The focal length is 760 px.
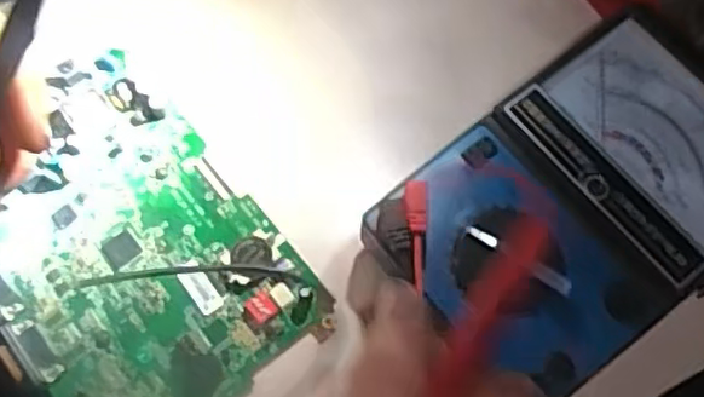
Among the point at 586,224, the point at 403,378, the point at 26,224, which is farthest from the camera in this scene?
the point at 26,224

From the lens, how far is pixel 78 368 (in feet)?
1.076

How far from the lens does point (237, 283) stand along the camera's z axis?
33.7cm

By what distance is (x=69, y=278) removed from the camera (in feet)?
1.122

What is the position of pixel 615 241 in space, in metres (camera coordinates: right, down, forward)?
(0.108, 0.018, 0.315)

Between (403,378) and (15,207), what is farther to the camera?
(15,207)

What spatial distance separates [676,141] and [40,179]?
11.38 inches

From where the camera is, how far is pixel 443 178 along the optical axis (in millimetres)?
329

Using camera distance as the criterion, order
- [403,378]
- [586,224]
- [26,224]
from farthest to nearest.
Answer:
[26,224] → [586,224] → [403,378]

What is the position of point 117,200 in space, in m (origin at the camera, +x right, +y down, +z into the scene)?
(-0.110, 0.001, 0.354)

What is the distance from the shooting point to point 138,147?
1.189ft

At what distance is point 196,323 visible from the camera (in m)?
0.335

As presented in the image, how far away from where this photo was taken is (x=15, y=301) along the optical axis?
13.12 inches

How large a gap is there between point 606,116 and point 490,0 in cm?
10.4

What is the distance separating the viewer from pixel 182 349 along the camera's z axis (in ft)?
1.084

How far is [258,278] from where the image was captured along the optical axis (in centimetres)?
33.8

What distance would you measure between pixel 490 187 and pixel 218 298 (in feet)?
0.424

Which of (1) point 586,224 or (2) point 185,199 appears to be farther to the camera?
(2) point 185,199

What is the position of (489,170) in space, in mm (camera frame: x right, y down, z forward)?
(59, -12, 329)

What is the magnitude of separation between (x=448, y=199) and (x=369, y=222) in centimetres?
3.6

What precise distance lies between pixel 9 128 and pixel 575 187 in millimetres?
219

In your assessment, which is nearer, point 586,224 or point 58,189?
point 586,224

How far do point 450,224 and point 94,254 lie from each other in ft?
0.530
